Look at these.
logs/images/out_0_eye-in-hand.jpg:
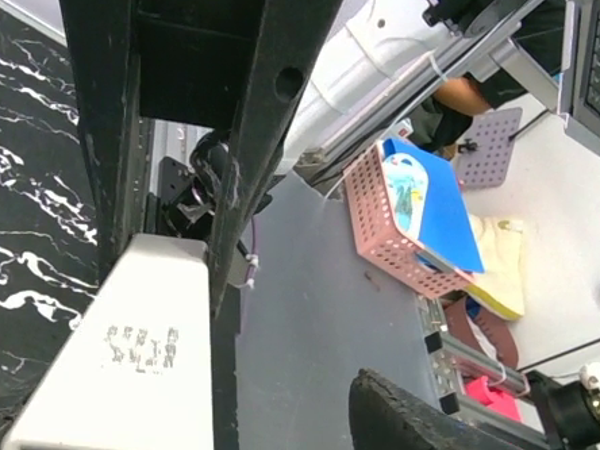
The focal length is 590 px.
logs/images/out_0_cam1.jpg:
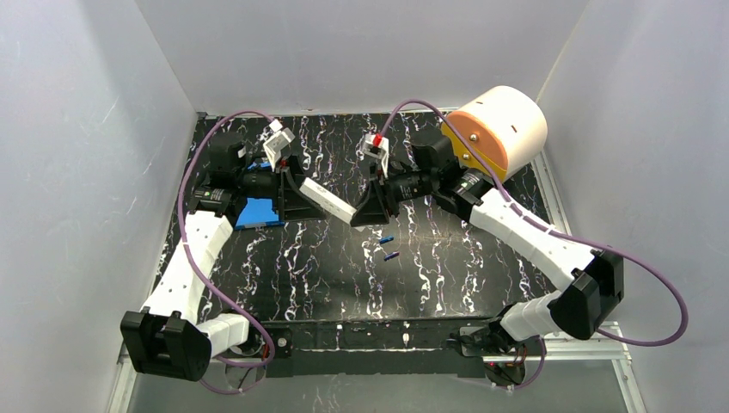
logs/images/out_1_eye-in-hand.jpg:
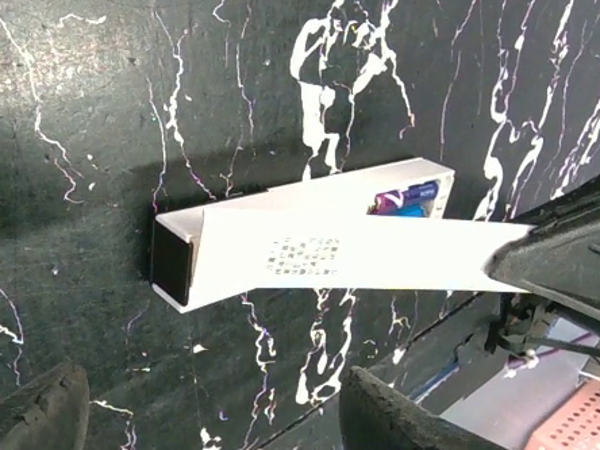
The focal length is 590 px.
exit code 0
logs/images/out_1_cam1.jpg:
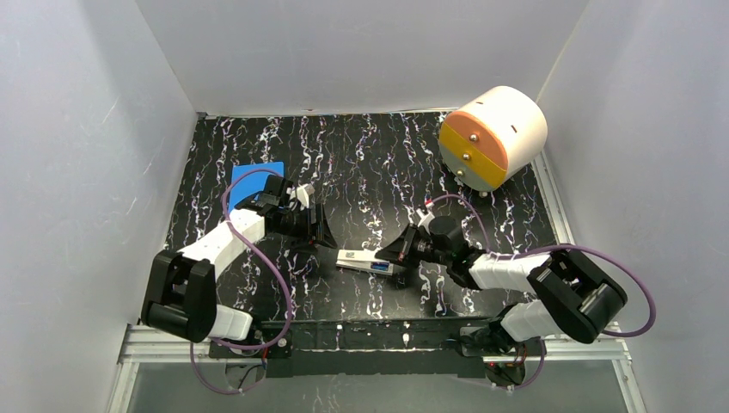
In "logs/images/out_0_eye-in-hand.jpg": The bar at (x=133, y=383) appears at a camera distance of 9.8cm.
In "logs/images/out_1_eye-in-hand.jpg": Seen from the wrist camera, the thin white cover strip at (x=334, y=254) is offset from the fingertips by 4.1cm to the right.
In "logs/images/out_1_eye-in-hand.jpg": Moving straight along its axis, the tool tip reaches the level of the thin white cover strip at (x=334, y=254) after 5.8cm.
